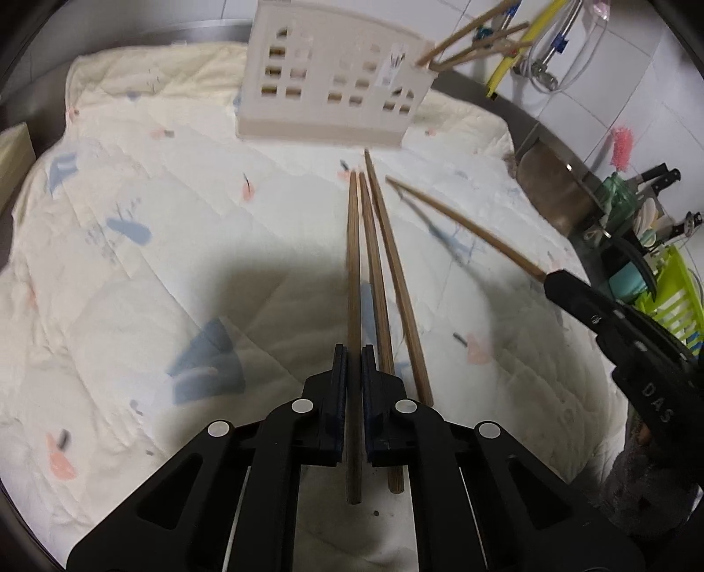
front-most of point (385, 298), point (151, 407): point (151, 407)
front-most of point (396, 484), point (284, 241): point (396, 484)
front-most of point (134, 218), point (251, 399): point (251, 399)
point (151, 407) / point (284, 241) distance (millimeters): 127
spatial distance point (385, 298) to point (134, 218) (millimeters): 181
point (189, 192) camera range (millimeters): 166
